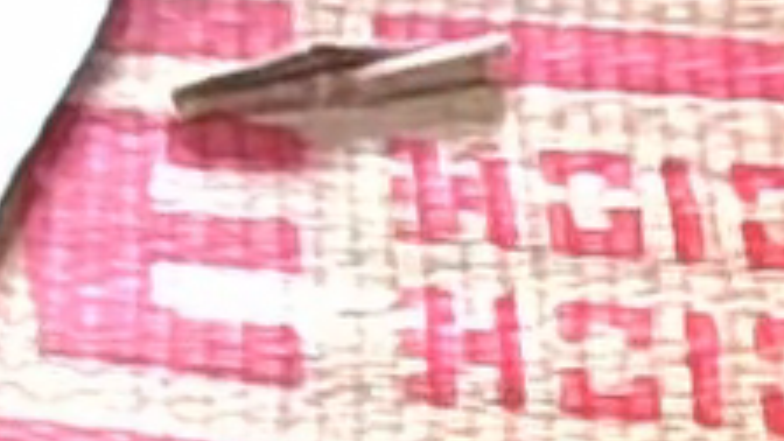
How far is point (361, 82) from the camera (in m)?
0.567
